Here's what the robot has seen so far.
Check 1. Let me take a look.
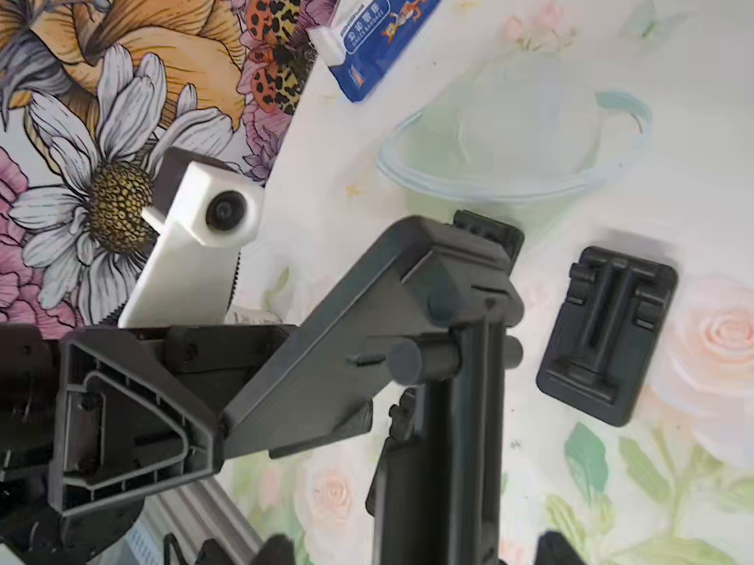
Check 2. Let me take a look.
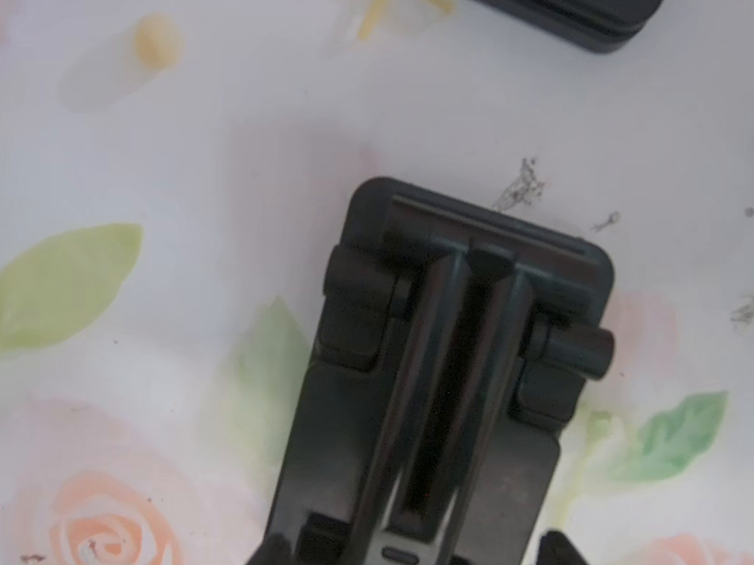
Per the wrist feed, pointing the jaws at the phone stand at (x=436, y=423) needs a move up.
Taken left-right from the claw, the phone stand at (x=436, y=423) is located 0.5 centimeters to the right.
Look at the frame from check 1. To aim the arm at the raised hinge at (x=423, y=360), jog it 0.2 centimeters to the right and 1.5 centimeters up.
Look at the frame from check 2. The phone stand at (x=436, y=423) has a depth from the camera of 10.8 centimeters.
